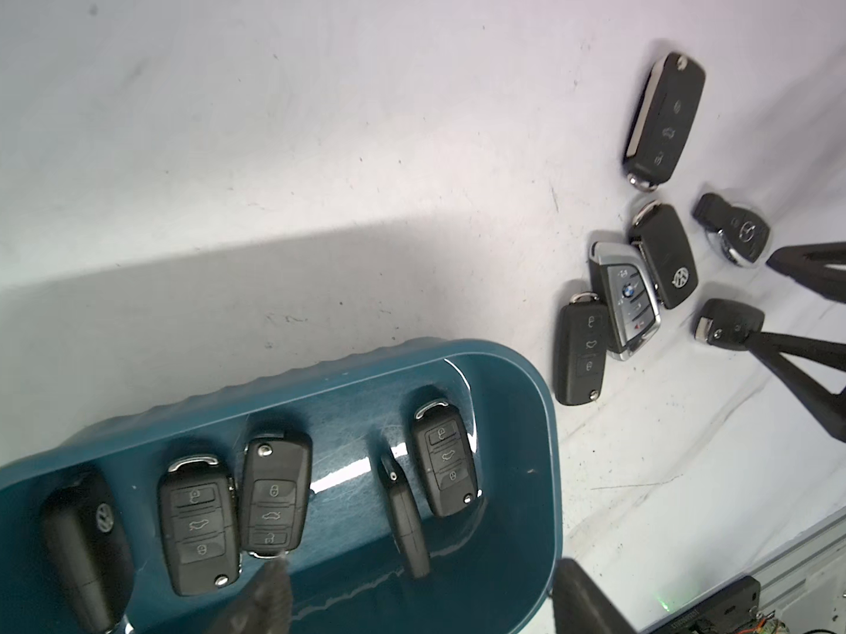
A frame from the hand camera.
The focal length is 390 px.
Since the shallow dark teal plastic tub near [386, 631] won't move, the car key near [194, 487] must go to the right in the image to meet it.
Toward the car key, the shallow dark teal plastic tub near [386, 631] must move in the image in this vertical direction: up.
